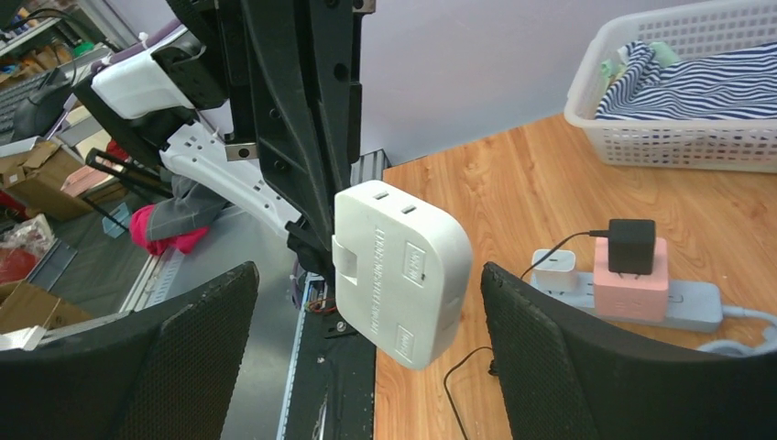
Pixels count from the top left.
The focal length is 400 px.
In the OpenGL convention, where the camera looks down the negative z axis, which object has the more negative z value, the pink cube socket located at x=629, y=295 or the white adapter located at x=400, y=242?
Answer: the pink cube socket
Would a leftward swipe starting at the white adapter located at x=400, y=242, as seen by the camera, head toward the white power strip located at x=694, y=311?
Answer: no
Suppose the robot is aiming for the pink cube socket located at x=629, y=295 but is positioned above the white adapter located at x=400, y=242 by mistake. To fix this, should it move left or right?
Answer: right
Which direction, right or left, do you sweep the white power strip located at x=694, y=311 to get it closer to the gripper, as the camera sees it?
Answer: left
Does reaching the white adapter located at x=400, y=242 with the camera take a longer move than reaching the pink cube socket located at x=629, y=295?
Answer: no
